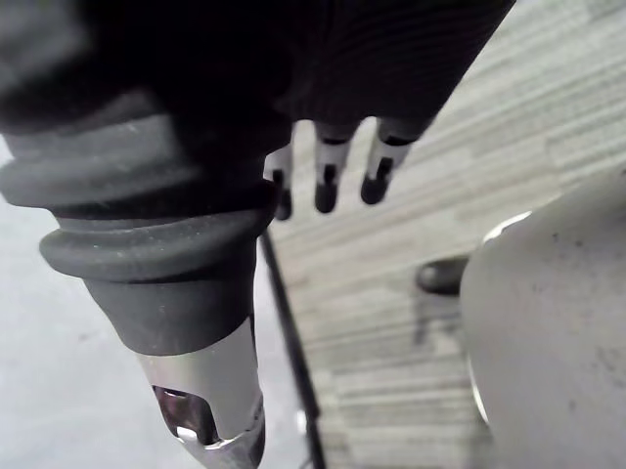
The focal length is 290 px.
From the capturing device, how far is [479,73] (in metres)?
0.529

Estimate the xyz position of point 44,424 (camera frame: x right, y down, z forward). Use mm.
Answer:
(-262, 182, 296)

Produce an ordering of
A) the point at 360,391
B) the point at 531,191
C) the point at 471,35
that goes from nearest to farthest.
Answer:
the point at 471,35 < the point at 531,191 < the point at 360,391

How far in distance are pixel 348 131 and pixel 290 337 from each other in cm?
62.6

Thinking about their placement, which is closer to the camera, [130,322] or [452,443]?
[130,322]

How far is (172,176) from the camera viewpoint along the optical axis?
0.048 meters

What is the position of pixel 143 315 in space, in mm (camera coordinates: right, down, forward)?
(-33, 14, 62)

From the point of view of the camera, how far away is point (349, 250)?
25.43 inches

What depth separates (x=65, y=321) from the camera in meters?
0.339

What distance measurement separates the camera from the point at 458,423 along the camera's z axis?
53.5cm

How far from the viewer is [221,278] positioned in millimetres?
65

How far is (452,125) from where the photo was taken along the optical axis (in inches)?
21.56

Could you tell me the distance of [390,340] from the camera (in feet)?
1.963

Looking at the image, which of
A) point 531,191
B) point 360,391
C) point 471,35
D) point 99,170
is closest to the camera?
point 99,170

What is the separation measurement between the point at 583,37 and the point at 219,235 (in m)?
0.700

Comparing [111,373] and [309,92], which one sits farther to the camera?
[111,373]

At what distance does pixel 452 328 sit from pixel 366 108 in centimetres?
55.8

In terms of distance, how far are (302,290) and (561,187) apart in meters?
0.522

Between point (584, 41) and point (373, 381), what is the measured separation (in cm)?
70.4

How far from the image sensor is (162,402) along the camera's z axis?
0.076 meters

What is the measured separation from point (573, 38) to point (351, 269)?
54.4 cm

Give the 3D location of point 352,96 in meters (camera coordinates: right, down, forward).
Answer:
(0.013, -0.039, 0.077)
